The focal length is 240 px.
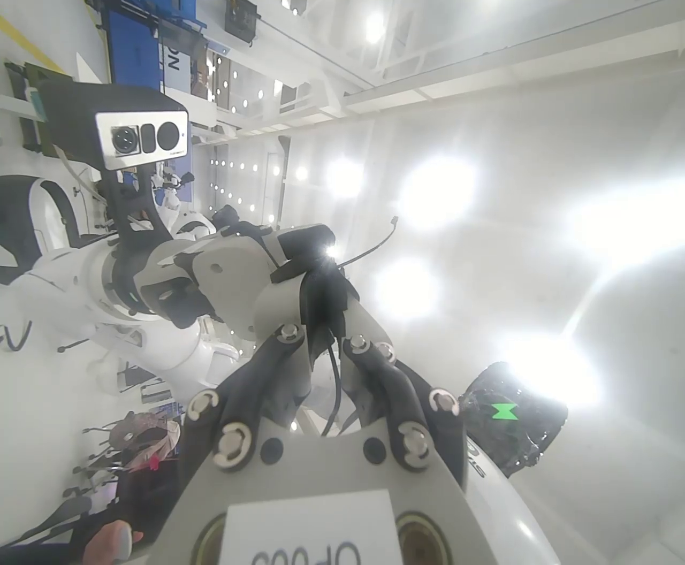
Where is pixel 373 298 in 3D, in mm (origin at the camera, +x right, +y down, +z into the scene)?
(817, 338, 4429)

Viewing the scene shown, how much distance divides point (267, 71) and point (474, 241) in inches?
197.34

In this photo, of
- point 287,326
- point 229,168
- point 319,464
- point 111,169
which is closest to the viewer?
point 319,464

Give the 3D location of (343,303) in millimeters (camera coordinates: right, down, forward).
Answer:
(6, 10, 109)

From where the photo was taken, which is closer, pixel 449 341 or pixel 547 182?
pixel 547 182

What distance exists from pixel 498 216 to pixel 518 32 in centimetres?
197.6

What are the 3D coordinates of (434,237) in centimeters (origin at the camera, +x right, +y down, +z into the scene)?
(154.0, -63.4, 347.9)

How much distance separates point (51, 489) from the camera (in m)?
2.050

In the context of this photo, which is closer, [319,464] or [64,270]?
[319,464]

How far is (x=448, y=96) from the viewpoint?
11.365ft

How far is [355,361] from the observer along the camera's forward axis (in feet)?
0.284

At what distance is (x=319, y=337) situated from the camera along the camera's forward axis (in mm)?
118

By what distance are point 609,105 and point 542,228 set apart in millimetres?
1095

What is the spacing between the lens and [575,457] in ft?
7.745

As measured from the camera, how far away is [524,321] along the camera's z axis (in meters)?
2.684

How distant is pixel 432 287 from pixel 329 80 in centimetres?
474.1

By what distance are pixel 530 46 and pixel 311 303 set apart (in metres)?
3.992

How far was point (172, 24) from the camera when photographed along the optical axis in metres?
3.760

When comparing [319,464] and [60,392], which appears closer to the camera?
[319,464]

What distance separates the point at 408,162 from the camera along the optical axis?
386.7 centimetres

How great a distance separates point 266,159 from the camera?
6392 millimetres

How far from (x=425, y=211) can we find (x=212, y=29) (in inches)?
183.73

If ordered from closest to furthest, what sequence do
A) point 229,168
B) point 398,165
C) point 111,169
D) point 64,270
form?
1. point 111,169
2. point 64,270
3. point 398,165
4. point 229,168
